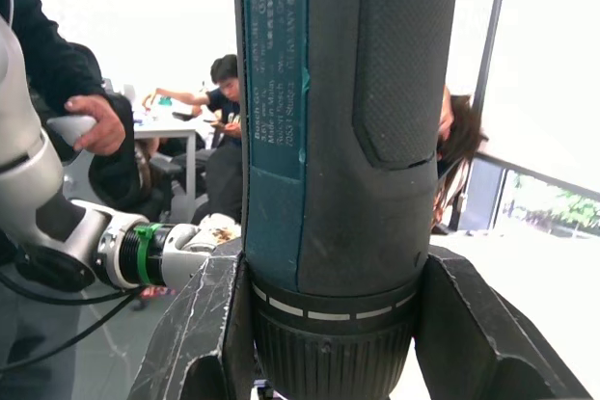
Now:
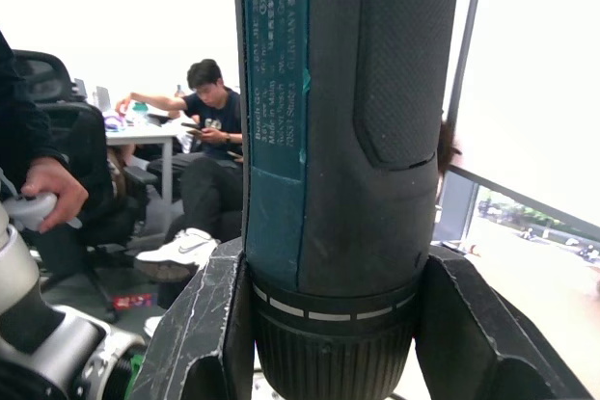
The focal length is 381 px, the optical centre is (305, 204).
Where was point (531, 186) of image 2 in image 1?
[564, 166]
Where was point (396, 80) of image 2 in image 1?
on the gripper
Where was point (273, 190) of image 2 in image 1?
on the gripper
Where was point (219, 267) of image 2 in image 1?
on the gripper
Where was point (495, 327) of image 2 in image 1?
on the gripper
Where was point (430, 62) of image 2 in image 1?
on the gripper
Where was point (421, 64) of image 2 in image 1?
on the gripper
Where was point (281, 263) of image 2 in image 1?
on the gripper
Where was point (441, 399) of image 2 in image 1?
on the gripper
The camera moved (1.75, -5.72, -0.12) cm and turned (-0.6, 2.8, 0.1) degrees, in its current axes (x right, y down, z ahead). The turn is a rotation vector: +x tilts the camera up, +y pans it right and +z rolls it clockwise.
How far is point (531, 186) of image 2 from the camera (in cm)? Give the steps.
Match in image 1: (564, 166)
Lens distortion: small
With the camera's turn undone = (564, 166) rotated by (0.6, -2.8, -0.1) degrees = (538, 163)
Disparity in y = 163 - 186 = -23 px
Pixels from centre = 163 - 204 = -41 px
Depth = (focal length · move down - pixels from centre · move ahead) / disparity = (381 · (-5.72) - (-41) · (-0.12)) / (-23) = (-2179.32 - 4.92) / (-23) = -2184.24 / (-23) = 95.0 cm
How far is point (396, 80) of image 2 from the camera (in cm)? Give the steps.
Match in image 1: it moves with the camera, so can't triangulate
Depth ≈ 6.0 cm
